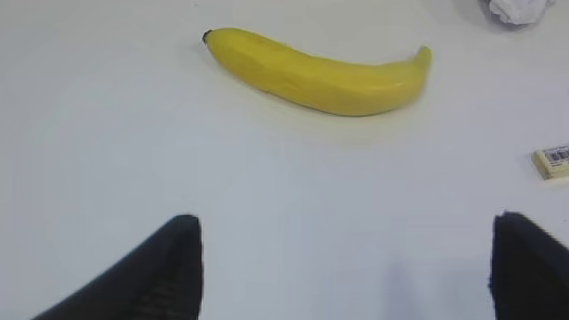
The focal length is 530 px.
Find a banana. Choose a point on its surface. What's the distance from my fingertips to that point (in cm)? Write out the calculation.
Where the fingertips would meet: pixel (347, 250), depth ≈ 12.0 cm
Banana: pixel (328, 85), depth ≈ 41.2 cm
Ahead = object depth - fingertip depth = 41.2 - 12.0 = 29.2 cm
Right of the fingertips ≈ -0.9 cm
Down from the fingertips ≈ -5.1 cm
Distance = √(ahead² + right² + down²) = √(29.2² + (-0.9)² + (-5.1)²) = 29.7 cm
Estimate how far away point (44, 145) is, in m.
0.396
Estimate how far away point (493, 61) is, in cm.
49.2
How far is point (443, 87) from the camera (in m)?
0.466
